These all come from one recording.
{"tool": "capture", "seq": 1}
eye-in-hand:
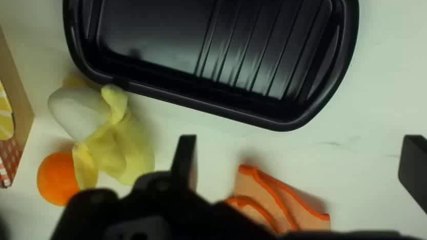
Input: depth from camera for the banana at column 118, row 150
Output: 35.4cm
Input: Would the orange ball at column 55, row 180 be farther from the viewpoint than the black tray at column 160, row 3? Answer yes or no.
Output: yes
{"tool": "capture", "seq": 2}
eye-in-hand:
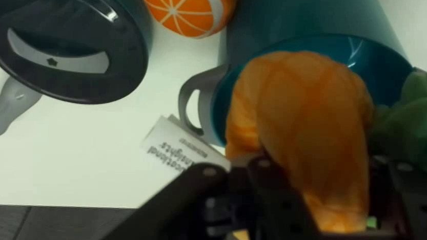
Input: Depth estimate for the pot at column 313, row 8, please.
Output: 18.5cm
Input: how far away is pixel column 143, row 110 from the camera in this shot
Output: 33.0cm
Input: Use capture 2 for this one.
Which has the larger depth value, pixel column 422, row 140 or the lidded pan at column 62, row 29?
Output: the lidded pan at column 62, row 29
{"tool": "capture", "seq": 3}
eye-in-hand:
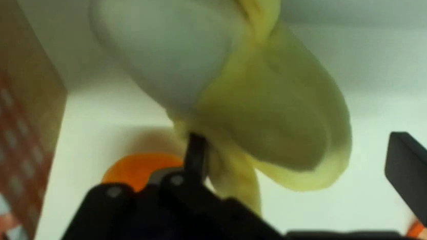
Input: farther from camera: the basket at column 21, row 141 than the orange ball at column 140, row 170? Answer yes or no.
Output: no
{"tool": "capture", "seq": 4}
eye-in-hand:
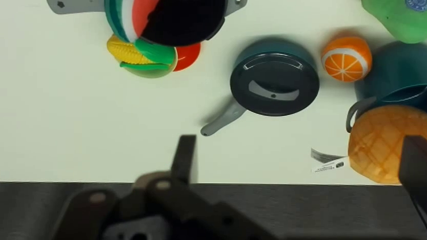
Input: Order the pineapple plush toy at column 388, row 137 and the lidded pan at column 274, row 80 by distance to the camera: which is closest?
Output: the pineapple plush toy
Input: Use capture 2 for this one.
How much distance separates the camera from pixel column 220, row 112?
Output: 19.4cm
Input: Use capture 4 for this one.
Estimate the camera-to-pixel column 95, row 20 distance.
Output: 46.8cm
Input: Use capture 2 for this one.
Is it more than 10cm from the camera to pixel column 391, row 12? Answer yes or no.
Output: yes
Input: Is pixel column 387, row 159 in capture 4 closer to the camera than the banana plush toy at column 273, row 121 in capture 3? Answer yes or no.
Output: no
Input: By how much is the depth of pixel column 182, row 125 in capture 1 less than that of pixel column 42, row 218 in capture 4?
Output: 58.7cm
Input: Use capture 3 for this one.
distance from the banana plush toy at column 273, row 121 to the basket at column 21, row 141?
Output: 8.1cm
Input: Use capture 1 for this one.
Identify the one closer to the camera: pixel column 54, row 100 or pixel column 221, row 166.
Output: pixel column 54, row 100
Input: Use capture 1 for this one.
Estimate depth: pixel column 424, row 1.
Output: 33.4cm
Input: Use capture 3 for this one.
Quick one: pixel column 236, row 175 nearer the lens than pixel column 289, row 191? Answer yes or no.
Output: yes
